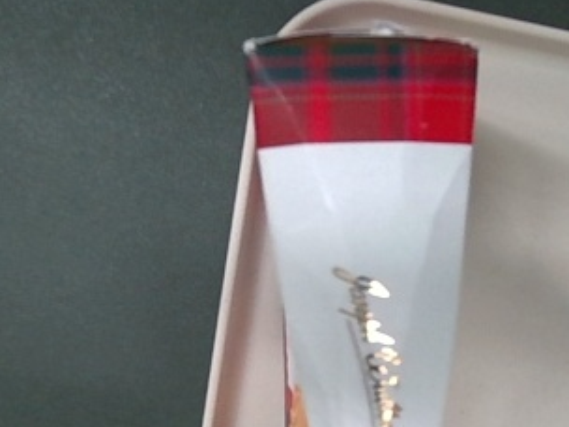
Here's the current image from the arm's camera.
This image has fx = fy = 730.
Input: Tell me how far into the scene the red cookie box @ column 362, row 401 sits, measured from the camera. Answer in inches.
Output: 4.9 in
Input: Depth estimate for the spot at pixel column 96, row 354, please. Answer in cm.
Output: 24.4 cm
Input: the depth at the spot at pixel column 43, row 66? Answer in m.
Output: 0.239 m
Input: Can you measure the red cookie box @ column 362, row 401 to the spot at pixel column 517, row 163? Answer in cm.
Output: 12.6 cm
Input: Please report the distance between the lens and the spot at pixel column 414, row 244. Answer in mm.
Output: 124 mm
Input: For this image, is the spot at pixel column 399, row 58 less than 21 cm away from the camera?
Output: yes
